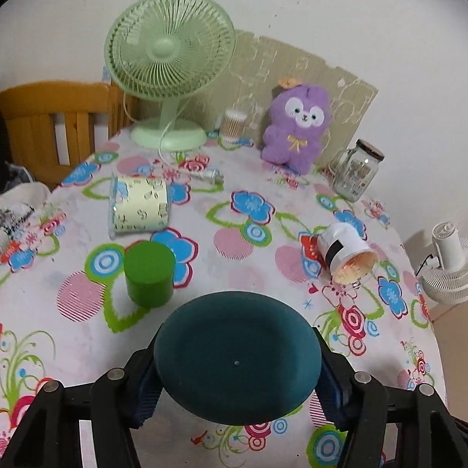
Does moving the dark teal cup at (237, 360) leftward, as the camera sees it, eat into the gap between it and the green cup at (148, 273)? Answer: yes
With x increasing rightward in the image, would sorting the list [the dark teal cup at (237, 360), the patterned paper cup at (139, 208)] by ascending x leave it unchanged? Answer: no
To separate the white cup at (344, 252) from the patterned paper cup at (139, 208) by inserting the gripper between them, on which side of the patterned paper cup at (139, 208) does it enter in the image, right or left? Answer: right
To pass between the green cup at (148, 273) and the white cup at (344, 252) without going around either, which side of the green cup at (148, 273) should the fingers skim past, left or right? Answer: right
